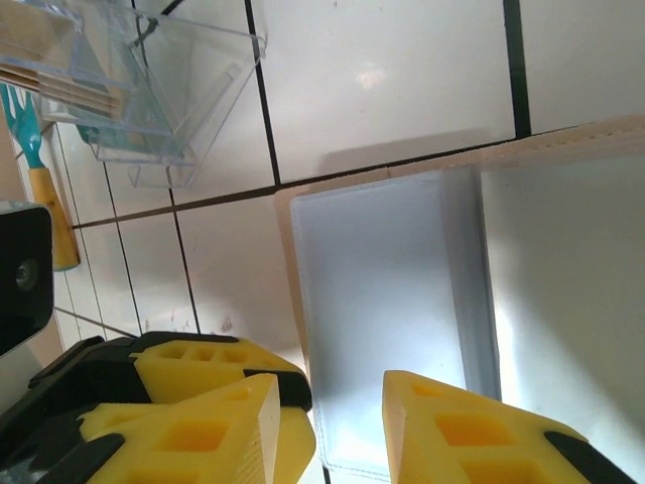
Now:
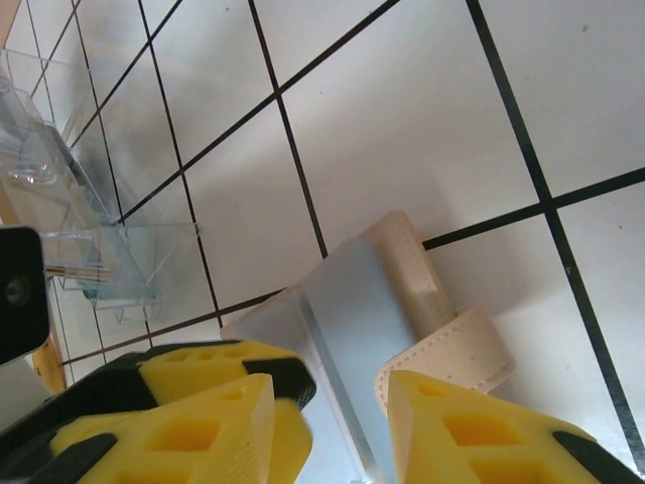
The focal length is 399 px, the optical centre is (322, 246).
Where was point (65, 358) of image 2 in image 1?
[74, 222]
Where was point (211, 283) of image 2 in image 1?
[272, 142]
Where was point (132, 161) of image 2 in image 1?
out of view
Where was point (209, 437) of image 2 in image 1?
on the gripper
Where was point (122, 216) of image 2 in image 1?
[138, 32]
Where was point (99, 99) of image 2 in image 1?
out of view
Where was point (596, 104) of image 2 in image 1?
out of view
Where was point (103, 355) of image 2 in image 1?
[116, 225]
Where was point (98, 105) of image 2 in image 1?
out of view
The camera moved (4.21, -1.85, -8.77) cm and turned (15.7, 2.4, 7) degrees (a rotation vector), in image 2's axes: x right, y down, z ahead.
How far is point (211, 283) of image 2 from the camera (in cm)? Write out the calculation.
In image 1: (272, 142)
Lens distortion: small
Corrected for the turn = (272, 142) rotated by (-15.7, -2.4, -7) degrees = (251, 261)
Parallax in x = 251 - 211 = 40 px
Pixels from centre = 251 - 322 = -71 px
Depth = (focal length * move right - pixels from centre * move ahead) / parallax = (399 * 4.21 - (-71) * (-8.77)) / 40 = (1679.79 - 622.67) / 40 = 1057.12 / 40 = 26.4 cm
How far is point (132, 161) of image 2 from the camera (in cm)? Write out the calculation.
In image 1: out of view, so can't triangulate
Depth: about 31.3 cm
